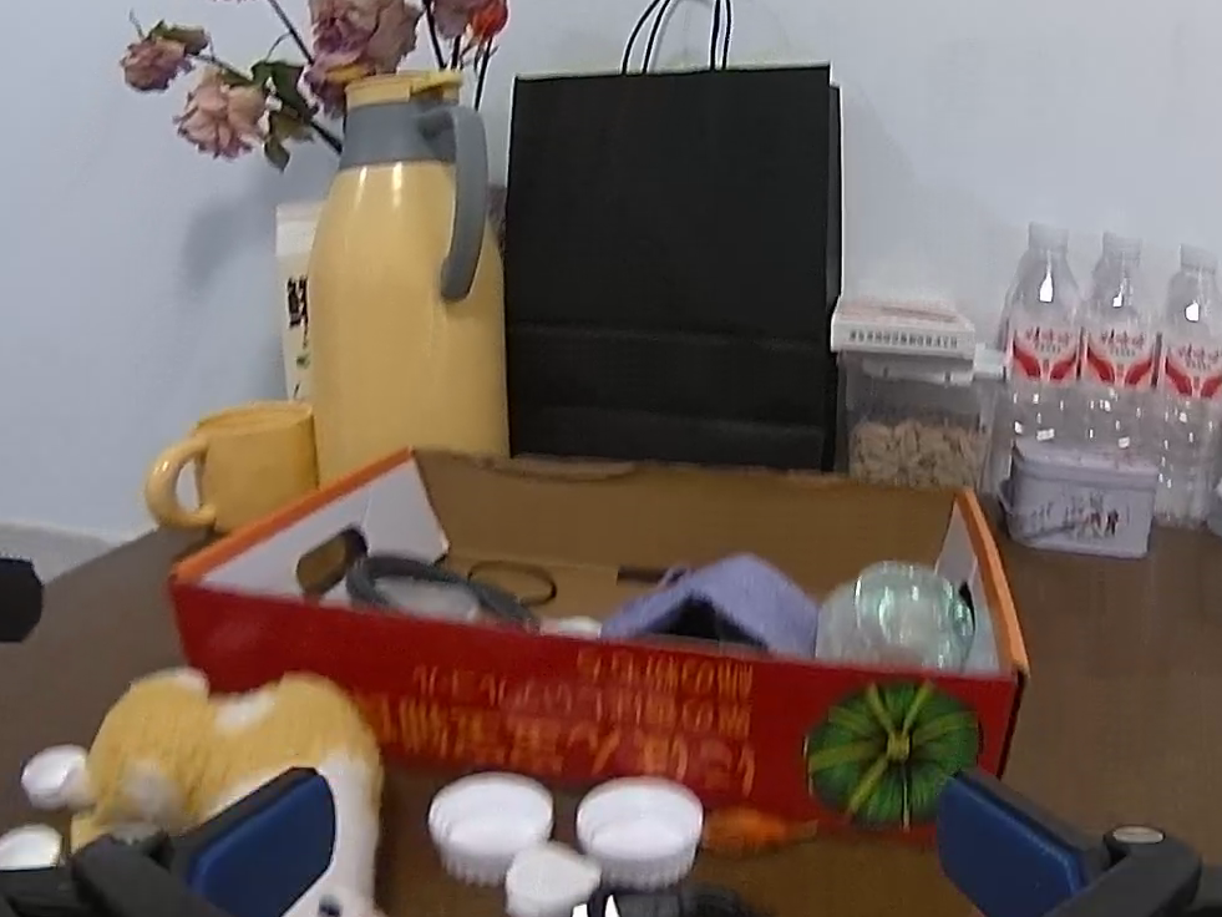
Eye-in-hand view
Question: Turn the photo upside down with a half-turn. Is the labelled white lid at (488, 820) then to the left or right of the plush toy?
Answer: Left.

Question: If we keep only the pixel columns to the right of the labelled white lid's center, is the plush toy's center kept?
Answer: No.

